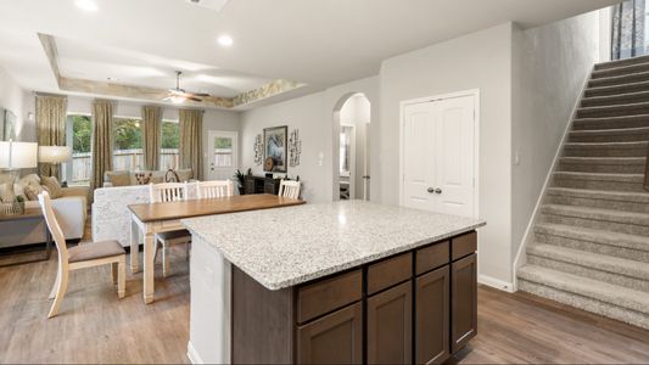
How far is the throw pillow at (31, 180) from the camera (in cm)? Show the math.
Edges: (19, 180), (40, 179)
Actual size ≈ 31.2 cm
Apparent size = √((40 - 19)² + (180 - 179)²) = 21 px
Focal length ≈ 320 px
Distance = focal length · actual size / apparent size = 320 · 31.2 / 21 = 475.4 cm
